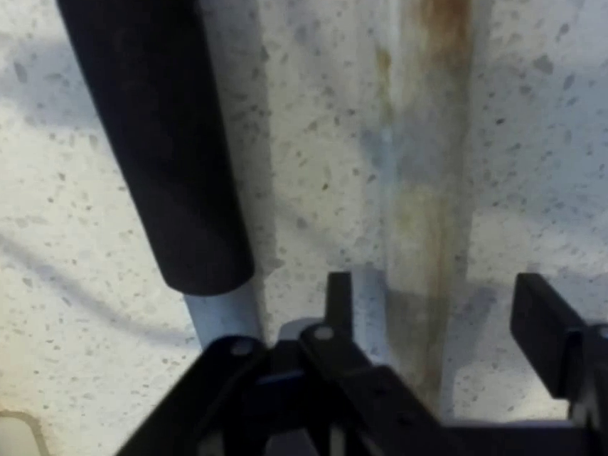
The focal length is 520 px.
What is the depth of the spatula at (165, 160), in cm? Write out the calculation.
Real span ≈ 2.6 cm
Endpoints: (123, 175), (224, 140)
Span in the image = √((224 − 123)² + (175 − 140)²) = 107 px
Distance from the camera = focal length × real span ÷ span in the image = 520 × 2.6 ÷ 107 = 12.6 cm
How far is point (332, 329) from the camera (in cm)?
12.5
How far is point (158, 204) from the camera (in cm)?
12.9
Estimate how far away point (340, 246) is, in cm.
16.6
